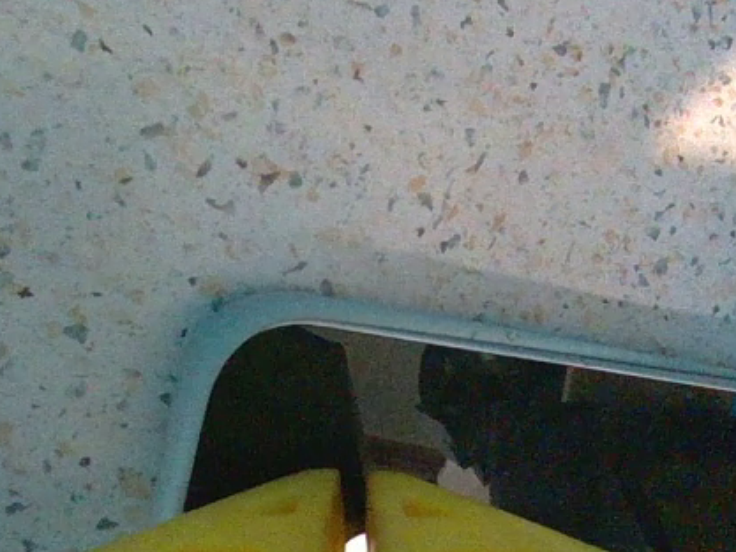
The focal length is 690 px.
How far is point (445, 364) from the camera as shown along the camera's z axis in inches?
4.00

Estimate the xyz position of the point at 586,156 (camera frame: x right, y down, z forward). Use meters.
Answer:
(0.038, -0.021, 0.121)

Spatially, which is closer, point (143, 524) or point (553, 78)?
point (143, 524)

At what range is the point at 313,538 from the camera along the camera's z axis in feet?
0.232

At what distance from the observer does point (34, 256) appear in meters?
0.083

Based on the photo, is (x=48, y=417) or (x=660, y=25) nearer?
(x=48, y=417)

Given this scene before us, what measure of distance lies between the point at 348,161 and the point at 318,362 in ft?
0.098

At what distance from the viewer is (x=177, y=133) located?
0.089m

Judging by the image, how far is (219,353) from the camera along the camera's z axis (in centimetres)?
8.8

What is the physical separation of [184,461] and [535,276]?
65 millimetres

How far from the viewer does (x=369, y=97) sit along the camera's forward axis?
10.1 centimetres

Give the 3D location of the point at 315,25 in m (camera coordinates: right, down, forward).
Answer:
(-0.008, -0.035, 0.095)

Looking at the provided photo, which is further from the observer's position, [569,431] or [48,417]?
[569,431]

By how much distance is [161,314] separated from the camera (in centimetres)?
9.1

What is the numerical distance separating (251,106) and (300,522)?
0.054 meters

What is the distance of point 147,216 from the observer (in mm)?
89

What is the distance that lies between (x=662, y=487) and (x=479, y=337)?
0.053 metres

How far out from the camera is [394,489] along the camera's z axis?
8.2 centimetres

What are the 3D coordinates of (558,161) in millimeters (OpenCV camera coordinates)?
(32, -20, 118)

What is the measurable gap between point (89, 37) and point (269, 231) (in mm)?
34

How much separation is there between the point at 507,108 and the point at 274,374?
0.189ft
